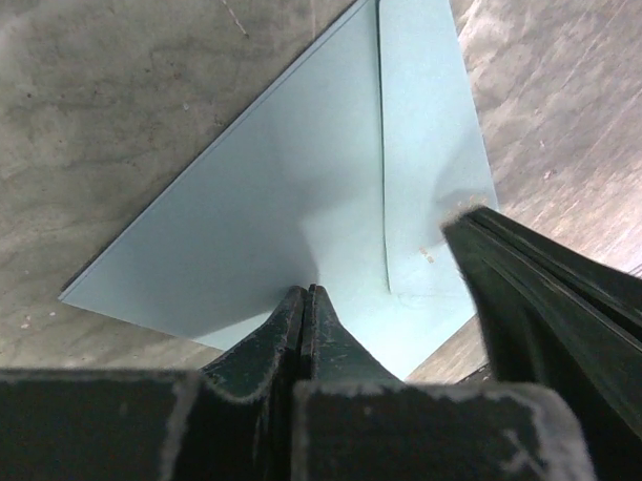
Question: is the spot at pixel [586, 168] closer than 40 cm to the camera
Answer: Yes

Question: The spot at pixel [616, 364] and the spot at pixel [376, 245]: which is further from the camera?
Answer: The spot at pixel [376, 245]

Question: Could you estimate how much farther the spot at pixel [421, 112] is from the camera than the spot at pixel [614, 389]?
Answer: 2.5 cm

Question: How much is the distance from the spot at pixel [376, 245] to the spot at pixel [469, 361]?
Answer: 24.8 cm

